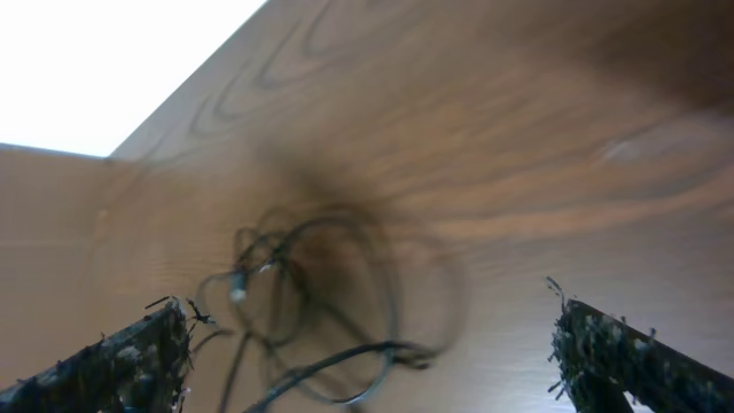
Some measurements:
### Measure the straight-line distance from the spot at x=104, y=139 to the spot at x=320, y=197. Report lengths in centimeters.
71.7 cm

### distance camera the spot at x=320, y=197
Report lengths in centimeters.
38.3 cm

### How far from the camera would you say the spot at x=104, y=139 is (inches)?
32.8 in

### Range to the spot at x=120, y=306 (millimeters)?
801 mm

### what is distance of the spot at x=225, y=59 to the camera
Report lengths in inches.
21.3 in

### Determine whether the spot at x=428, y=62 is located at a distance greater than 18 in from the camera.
Nope

